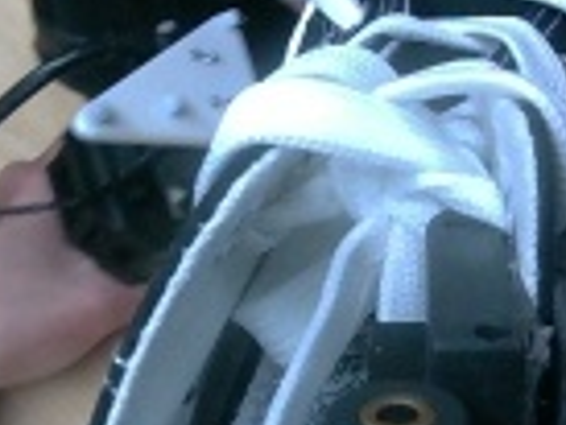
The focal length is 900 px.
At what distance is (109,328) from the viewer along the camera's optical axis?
383 mm

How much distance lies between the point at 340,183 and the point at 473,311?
0.044 m

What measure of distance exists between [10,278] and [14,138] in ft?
0.514

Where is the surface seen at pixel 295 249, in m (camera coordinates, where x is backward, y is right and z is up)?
(-0.133, 0.002, -0.005)

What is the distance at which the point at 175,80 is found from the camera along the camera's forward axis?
1.035ft

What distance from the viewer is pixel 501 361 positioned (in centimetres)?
7.7

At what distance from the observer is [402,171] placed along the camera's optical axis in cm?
11.3

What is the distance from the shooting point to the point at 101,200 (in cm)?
34.2

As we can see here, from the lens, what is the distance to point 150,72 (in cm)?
31.2

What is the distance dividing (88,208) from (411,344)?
0.885 ft

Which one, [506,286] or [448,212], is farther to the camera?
[448,212]

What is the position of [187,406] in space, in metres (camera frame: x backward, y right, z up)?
(-0.133, -0.013, -0.028)

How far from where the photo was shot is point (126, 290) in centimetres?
37.7

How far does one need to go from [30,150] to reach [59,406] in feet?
0.503

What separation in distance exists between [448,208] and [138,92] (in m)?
0.206

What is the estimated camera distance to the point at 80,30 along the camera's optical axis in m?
0.463

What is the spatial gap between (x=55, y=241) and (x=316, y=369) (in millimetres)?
266

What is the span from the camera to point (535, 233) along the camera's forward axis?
0.329ft

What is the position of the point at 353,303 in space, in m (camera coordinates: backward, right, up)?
(-0.121, 0.010, -0.012)
